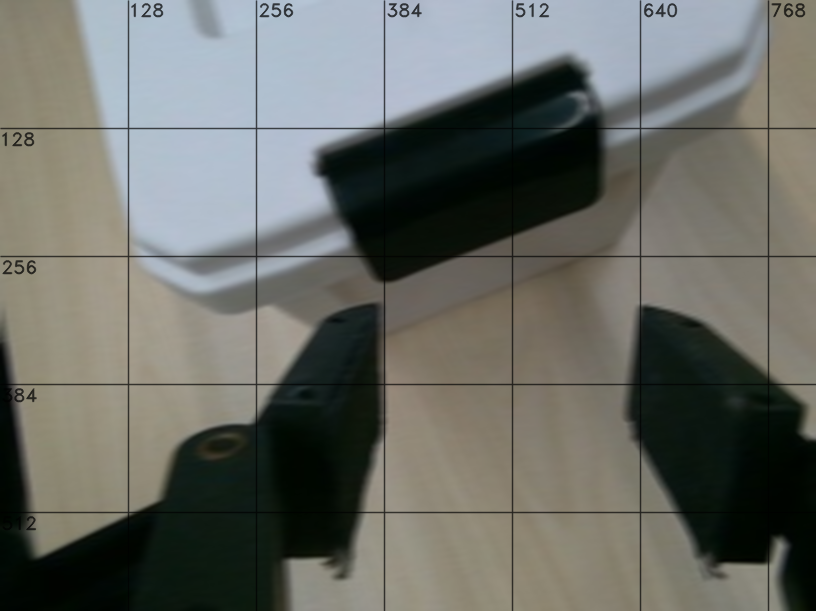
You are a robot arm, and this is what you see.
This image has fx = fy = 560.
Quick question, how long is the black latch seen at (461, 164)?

About 6.7 cm

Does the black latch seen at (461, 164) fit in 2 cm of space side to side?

No

